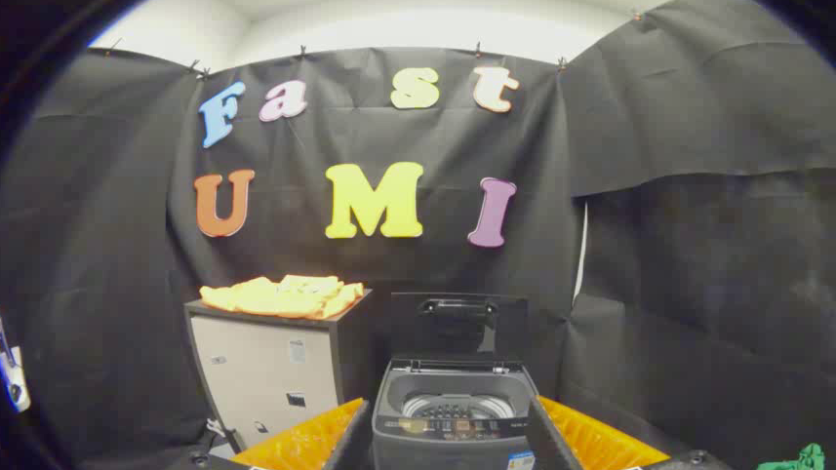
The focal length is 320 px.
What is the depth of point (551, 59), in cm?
102.6
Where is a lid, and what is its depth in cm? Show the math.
Location: (457, 328)
Edges: (392, 326), (525, 329)
Apparent span = √((525 - 392)² + (329 - 326)²) = 133 px
Physical span ≈ 34.5 cm
Depth = focal length · physical span / apparent span = 320 · 34.5 / 133 = 83.0 cm
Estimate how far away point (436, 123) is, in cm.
105.7
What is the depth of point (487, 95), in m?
1.036
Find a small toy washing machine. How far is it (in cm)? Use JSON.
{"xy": [457, 464], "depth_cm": 49.1}
